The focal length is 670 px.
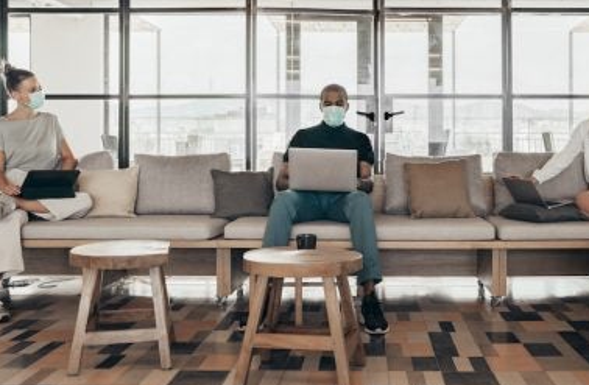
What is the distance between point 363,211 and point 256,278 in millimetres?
1248

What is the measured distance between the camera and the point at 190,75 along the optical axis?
20.0 feet

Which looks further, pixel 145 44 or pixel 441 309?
pixel 145 44

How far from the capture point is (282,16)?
6.01 meters

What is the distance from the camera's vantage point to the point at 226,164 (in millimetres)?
4786

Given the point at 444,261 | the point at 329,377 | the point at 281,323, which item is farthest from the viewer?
the point at 444,261

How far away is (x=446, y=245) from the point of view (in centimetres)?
391

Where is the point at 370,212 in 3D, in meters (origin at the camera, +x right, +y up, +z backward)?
(0.42, -0.11, -3.75)

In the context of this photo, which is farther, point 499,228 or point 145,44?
point 145,44

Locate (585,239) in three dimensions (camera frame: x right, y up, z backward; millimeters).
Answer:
(1703, -274, -3852)

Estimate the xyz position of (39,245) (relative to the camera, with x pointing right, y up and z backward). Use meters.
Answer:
(-1.49, -0.31, -4.03)

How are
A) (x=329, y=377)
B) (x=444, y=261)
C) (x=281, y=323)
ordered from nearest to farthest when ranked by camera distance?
(x=329, y=377) < (x=281, y=323) < (x=444, y=261)

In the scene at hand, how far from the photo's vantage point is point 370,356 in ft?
9.77

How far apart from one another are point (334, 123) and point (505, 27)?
7.83ft

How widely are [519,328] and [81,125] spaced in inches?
179

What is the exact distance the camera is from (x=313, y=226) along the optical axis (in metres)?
3.88

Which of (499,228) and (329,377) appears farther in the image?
(499,228)

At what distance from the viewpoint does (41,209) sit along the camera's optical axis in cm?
408

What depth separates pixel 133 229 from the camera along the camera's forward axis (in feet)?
13.2

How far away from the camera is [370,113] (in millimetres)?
5808

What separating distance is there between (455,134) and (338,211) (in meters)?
3.29

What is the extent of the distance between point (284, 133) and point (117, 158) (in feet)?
4.83

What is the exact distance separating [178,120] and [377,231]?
2.84 m
